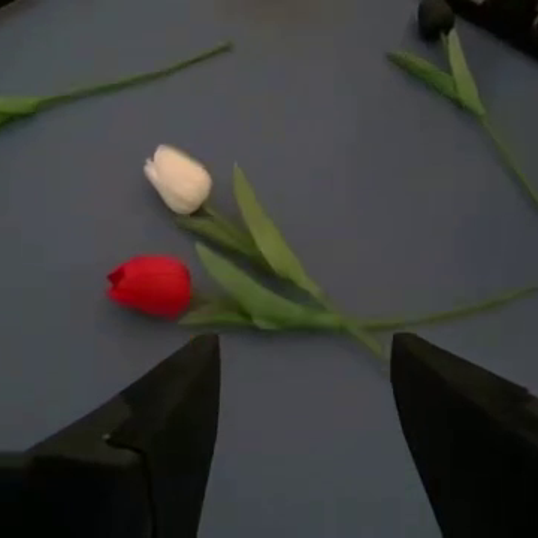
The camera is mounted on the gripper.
Suppose you stand behind the camera facing the same way. Which shoulder, left or right, is the red tulip seen at [153, 284] closer to? -> Left
Measuring distance in pixels from the image's bottom edge, which of the white tulip seen at [180, 178] or the red tulip seen at [153, 284] is farther? -> The white tulip
Which side of the image centre is crowded by the white tulip seen at [180, 178], left or right? -> Left
